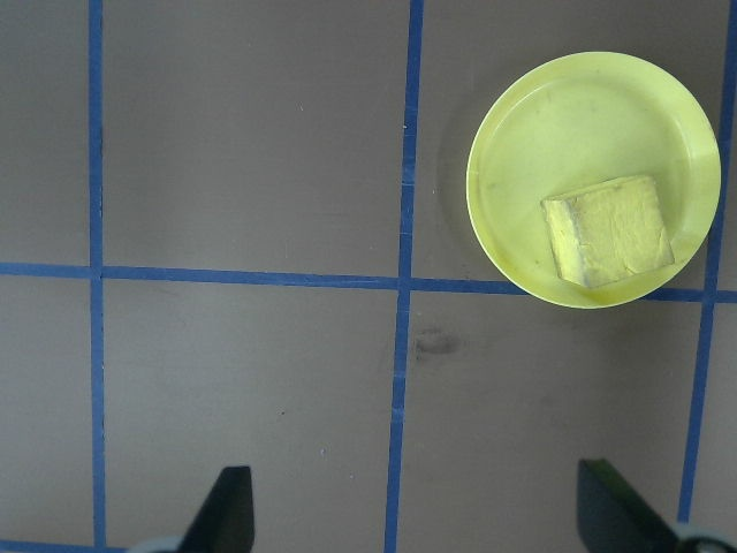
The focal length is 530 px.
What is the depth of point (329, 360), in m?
0.424
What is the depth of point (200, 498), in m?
0.439
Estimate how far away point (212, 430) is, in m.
0.432
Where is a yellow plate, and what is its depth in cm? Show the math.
Location: (592, 118)
Opposite edges: (593, 52), (593, 307)
Size in the image = 307 - 52 = 255 px
True size ≈ 18.4 cm
Depth = focal length * true size / size in the image = 530 * 18.4 / 255 = 38.2 cm
